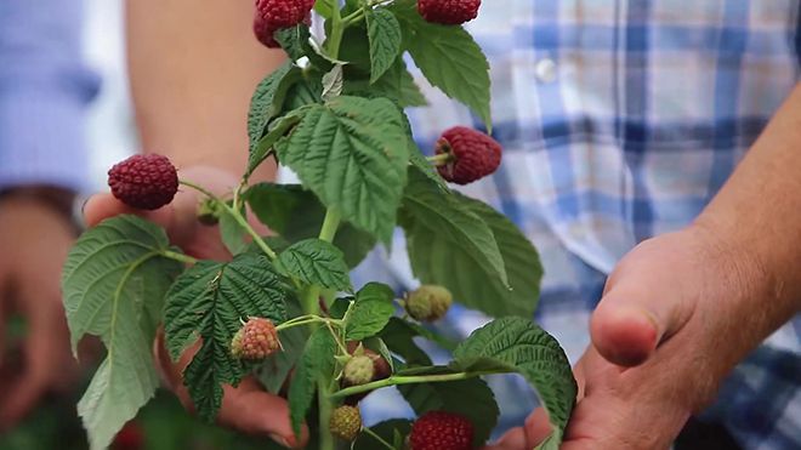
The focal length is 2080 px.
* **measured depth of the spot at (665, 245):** 722 millimetres.
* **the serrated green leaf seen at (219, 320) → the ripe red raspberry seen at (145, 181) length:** 60 millimetres.
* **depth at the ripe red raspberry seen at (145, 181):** 690 millimetres.
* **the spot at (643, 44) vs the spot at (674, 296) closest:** The spot at (674, 296).
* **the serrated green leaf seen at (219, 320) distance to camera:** 661 millimetres.
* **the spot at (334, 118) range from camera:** 639 millimetres.
